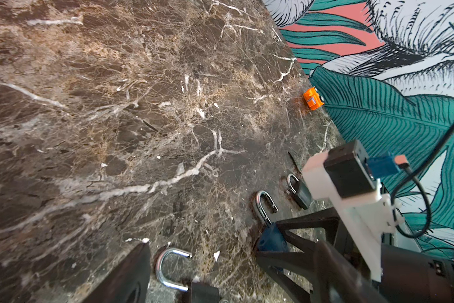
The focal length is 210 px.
fingers to the blue padlock @ (272, 237) how far
Answer in a sentence. From the fingertips, the distance to the blue padlock @ (272, 237) comes to 16.6 cm.
